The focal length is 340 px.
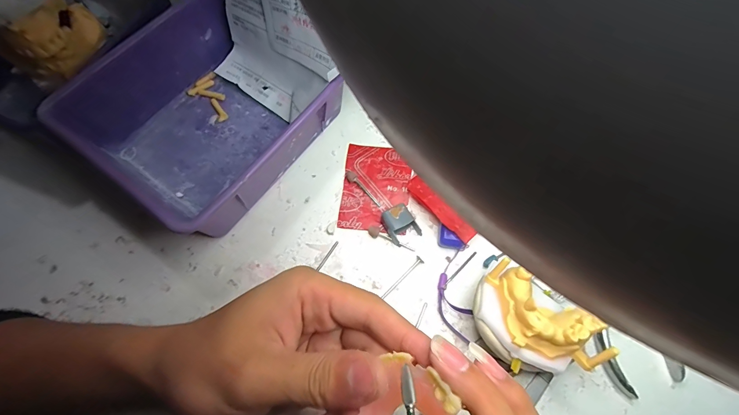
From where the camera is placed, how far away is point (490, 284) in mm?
235

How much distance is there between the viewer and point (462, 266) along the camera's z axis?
273 mm

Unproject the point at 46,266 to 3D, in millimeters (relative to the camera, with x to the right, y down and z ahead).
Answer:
(-261, 48, 271)

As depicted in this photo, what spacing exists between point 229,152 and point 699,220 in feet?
1.634

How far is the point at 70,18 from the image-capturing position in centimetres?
29.1

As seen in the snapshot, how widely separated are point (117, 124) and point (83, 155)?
0.037 meters

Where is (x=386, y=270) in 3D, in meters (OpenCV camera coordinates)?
(0.014, 0.051, 0.273)

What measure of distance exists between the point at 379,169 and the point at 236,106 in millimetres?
154

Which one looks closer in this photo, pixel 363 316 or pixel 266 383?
pixel 266 383

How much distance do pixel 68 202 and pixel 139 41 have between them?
0.499ft

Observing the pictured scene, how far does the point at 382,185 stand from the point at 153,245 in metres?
0.200

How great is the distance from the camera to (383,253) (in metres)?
0.279

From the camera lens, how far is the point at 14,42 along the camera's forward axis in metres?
0.253

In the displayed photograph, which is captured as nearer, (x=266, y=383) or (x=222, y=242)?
(x=266, y=383)

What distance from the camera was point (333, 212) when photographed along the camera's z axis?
291mm

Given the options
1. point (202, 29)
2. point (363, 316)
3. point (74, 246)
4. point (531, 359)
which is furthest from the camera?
point (202, 29)

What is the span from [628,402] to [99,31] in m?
0.536

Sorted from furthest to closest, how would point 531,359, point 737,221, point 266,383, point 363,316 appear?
point 737,221, point 531,359, point 363,316, point 266,383

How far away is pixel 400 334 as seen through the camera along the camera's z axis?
0.149 metres

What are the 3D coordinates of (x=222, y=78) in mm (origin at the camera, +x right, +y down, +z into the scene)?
(-148, -130, 337)

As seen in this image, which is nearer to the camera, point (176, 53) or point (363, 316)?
point (363, 316)

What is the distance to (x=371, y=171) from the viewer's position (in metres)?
0.305

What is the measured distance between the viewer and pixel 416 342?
146 mm
